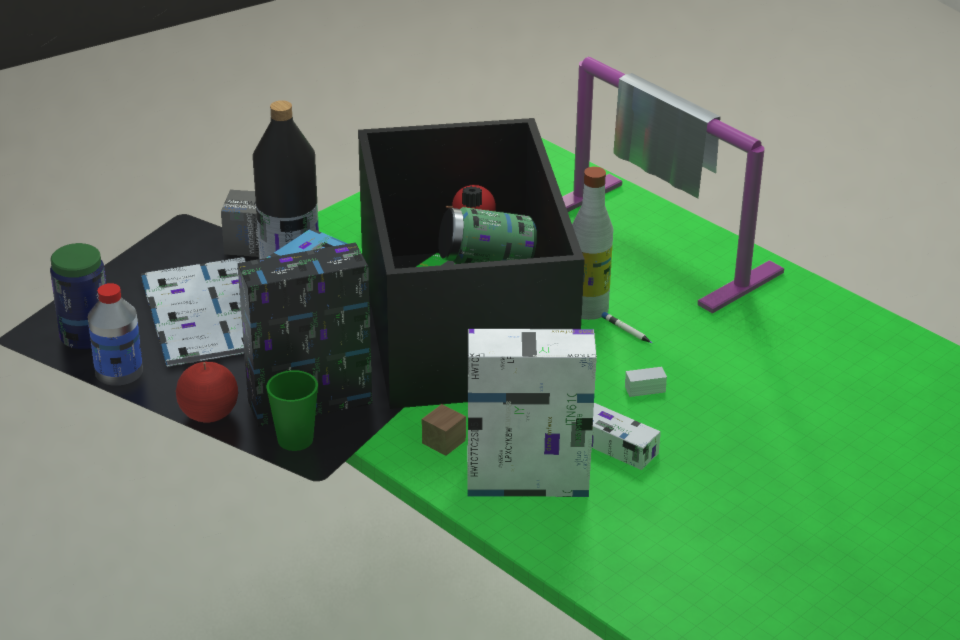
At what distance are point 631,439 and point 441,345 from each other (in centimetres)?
28.3

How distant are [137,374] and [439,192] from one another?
0.530 m

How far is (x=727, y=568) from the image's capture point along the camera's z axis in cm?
232.5

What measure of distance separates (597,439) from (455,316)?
24.7cm

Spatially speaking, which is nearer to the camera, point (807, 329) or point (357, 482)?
point (807, 329)

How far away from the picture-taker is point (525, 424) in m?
2.362

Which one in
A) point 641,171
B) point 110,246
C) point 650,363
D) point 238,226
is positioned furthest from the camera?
point 641,171

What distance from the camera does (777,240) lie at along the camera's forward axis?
4598 mm

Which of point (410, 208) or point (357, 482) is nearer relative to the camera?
point (410, 208)

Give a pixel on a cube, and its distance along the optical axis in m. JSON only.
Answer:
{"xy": [443, 429], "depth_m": 2.476}

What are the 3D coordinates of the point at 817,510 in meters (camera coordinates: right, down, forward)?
(0.429, 0.242, 2.414)

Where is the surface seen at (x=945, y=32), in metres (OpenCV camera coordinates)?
(1.353, -0.836, 5.515)

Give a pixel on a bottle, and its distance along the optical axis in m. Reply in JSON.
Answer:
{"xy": [284, 182], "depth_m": 2.645}

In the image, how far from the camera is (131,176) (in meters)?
4.814

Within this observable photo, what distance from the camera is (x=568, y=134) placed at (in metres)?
5.009

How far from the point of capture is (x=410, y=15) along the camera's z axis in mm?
5573

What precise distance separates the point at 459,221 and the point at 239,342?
0.373 meters

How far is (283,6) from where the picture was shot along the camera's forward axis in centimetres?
561.4

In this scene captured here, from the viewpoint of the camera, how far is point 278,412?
2461mm
